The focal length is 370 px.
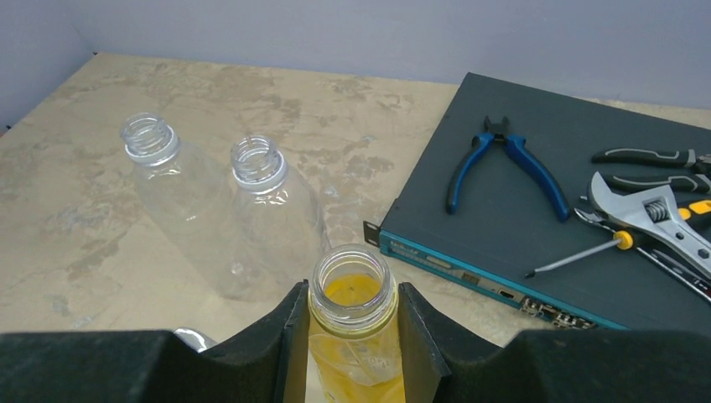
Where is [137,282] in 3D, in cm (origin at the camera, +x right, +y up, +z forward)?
(-24.6, -8.4, 39.4)

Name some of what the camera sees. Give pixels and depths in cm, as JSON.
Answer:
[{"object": "dark flat box", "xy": [520, 251], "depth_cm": 34.2}, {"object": "yellow label", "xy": [352, 368], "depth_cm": 13.9}, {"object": "adjustable wrench", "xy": [646, 210], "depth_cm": 32.2}]

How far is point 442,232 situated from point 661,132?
295 mm

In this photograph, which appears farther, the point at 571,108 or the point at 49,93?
the point at 49,93

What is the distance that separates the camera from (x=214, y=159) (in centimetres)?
49.7

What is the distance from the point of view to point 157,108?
569 mm

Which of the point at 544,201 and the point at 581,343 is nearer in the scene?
the point at 581,343

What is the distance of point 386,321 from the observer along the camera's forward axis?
5.03 inches

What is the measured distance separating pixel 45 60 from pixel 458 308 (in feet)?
2.504

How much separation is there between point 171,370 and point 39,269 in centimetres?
51.2

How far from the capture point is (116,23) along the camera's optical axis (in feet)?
2.045

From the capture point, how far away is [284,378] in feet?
0.256

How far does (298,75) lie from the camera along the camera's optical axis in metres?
0.599

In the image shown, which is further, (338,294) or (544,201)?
(544,201)

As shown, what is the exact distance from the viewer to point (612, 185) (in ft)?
1.212

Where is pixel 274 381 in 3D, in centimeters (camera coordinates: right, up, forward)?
(-1.7, -3.4, 7.1)

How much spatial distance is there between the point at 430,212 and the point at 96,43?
705 mm

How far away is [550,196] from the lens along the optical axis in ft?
1.202
